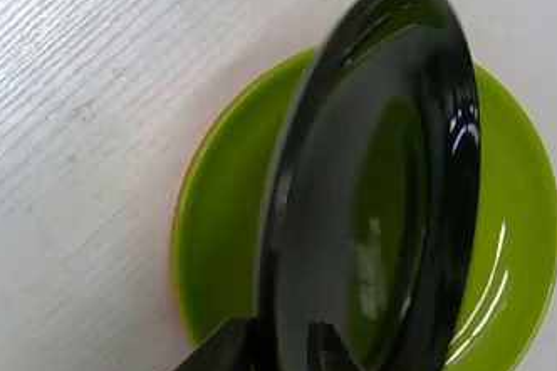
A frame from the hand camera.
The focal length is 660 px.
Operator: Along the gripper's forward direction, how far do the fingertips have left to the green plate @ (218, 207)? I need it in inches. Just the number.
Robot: 2.9
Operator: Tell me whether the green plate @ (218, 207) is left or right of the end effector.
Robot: left
